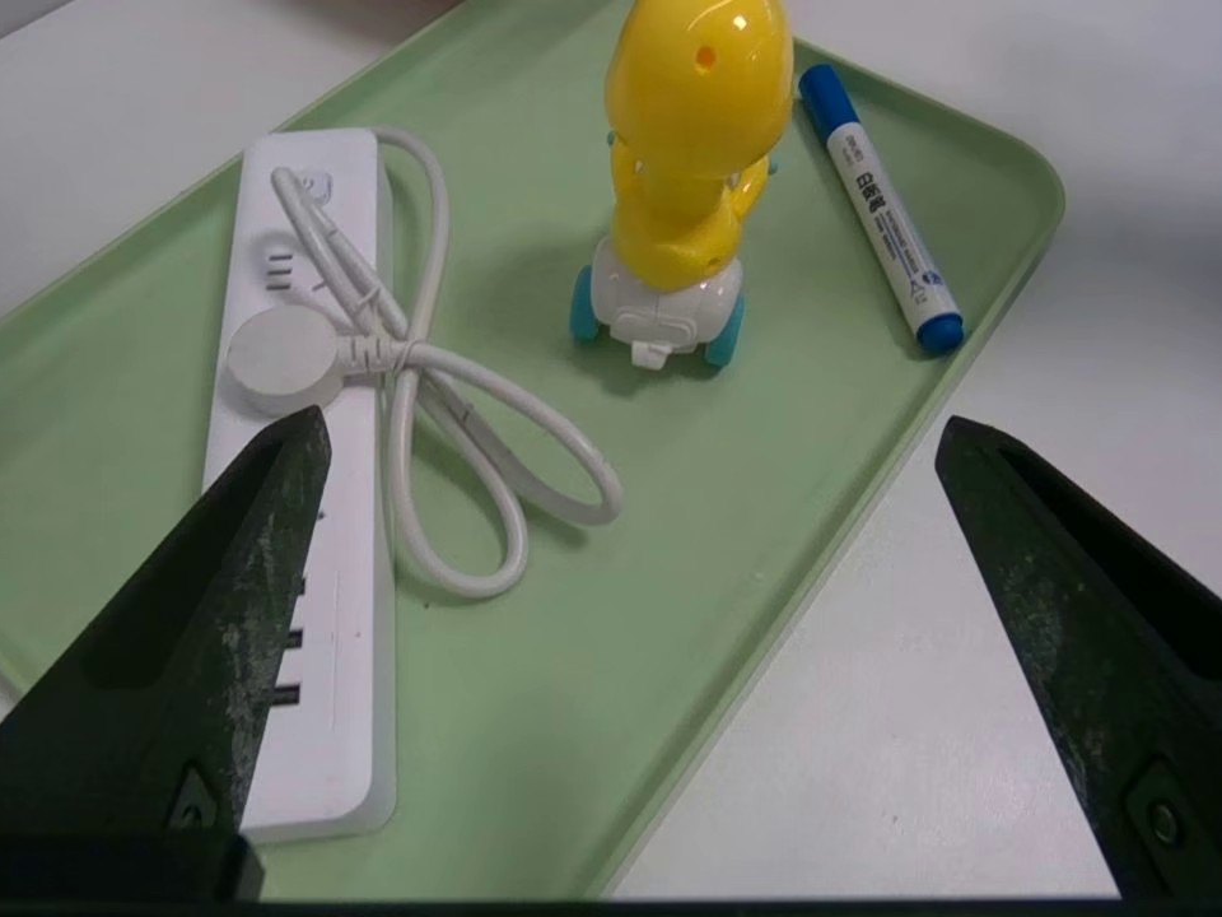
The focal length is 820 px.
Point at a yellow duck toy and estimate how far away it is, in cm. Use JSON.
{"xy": [700, 74], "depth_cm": 19.8}
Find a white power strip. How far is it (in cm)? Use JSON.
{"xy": [327, 774], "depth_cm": 18.8}
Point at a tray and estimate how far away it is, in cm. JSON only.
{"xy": [27, 454], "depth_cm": 26.4}
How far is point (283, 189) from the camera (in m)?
0.259
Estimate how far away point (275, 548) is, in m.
0.097
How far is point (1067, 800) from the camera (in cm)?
21.7
